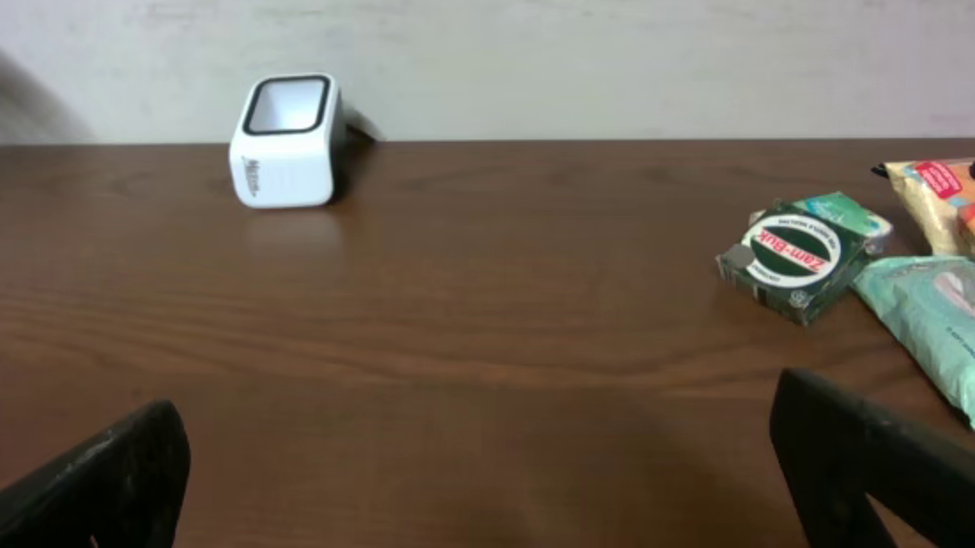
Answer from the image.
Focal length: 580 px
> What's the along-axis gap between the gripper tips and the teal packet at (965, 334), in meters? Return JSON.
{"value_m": 0.170}
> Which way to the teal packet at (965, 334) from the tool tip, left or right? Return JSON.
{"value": "right"}
